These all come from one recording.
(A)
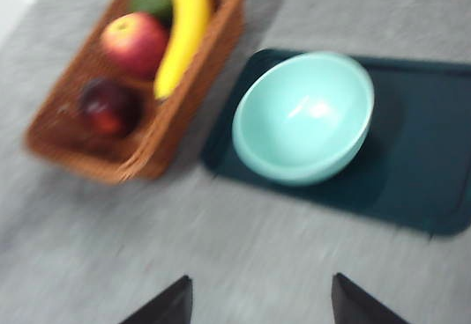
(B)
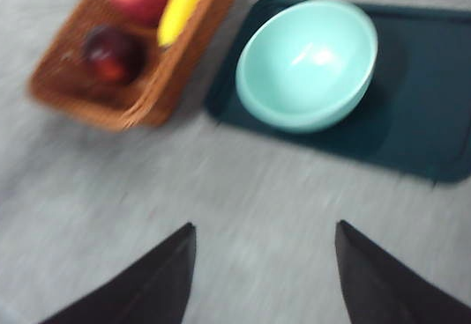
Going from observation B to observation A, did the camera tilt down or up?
up
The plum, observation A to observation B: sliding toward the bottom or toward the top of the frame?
toward the top
